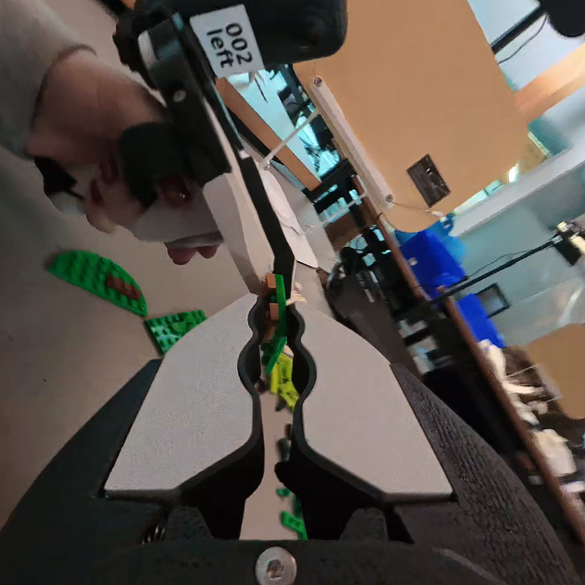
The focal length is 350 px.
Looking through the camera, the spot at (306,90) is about 54.3 centimetres away.
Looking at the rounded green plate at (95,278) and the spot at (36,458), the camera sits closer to the spot at (36,458).
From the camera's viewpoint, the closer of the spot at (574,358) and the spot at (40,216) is the spot at (40,216).
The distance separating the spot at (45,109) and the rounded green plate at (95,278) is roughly 9.4 centimetres.
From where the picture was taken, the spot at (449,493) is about 6.2 centimetres away.
